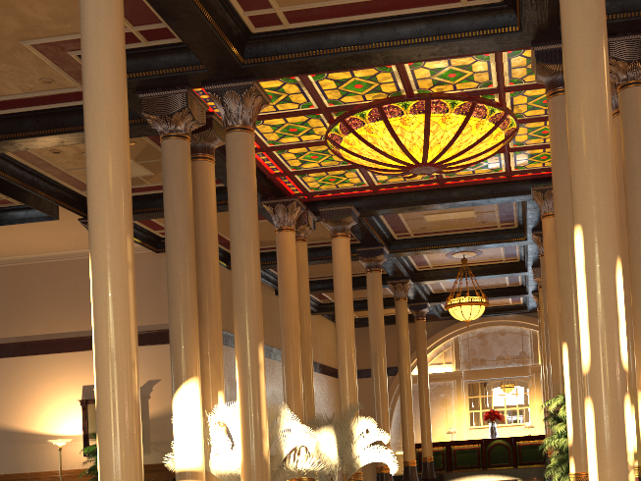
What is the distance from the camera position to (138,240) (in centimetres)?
1862

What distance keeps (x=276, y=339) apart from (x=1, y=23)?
15.3 metres

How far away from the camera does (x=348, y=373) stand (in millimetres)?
15774

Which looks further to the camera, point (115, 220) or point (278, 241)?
point (278, 241)

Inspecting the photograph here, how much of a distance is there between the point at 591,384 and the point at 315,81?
680 cm

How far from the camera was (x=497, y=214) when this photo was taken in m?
18.5

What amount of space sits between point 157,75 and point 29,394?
11753 millimetres

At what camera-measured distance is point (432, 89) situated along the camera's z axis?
479 inches

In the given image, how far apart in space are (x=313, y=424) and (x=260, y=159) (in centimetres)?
459

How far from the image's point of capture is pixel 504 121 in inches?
507

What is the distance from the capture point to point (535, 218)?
17.8 m

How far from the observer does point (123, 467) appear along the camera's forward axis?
691 cm

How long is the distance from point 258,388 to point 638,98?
556cm

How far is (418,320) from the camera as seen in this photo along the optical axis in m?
27.3

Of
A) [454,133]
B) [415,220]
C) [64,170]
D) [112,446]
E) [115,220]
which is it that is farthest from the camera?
[415,220]

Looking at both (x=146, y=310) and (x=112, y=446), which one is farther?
(x=146, y=310)

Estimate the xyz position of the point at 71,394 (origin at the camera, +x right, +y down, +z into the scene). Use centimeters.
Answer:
(-562, 352, 2004)

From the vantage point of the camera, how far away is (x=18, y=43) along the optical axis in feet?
35.5

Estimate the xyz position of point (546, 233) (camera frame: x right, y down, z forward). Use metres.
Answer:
(4.08, -0.17, 15.50)

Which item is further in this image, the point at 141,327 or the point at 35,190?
the point at 141,327

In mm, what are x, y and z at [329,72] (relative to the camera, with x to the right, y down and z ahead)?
(108, -2071, 11470)

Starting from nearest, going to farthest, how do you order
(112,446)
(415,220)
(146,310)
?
(112,446) < (415,220) < (146,310)

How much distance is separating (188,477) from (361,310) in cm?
1841
